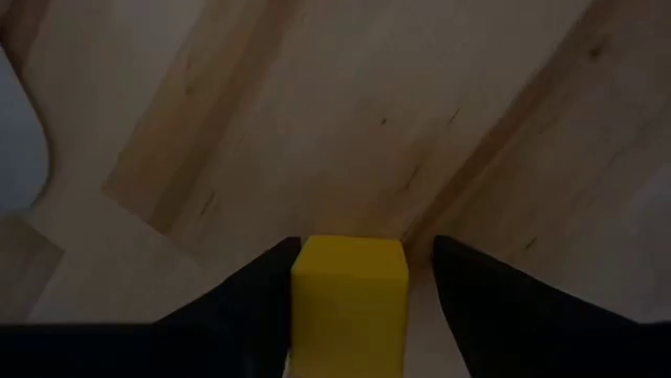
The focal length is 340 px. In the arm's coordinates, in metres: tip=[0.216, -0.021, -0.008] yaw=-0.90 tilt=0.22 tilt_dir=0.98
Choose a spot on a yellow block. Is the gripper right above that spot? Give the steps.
Yellow block: at (349, 305)
Going straight down, the gripper lands at: (369, 251)
Error right in the picture ~ -0.005 m
Error up in the picture ~ -0.003 m
Picture right, in the arm's axes = (cos(yaw), sin(yaw)) = (cos(-0.90), sin(-0.90)) = (0.622, -0.783)
Picture up, in the arm's axes = (-sin(yaw), cos(yaw)) = (0.783, 0.622)
Move = error right * picture right + error up * picture up = -0.005 * (0.622, -0.783) + (-0.003) * (0.783, 0.622) = (-0.005, 0.002) m
Goal = tip + move = (0.216, -0.021) + (-0.005, 0.002) = (0.211, -0.019) m
Length of the move = sqrt((-0.005)**2 + 0.002**2) = 0.005 m
Lined up (within 0.02 m)? 0.005 < 0.02, so yes
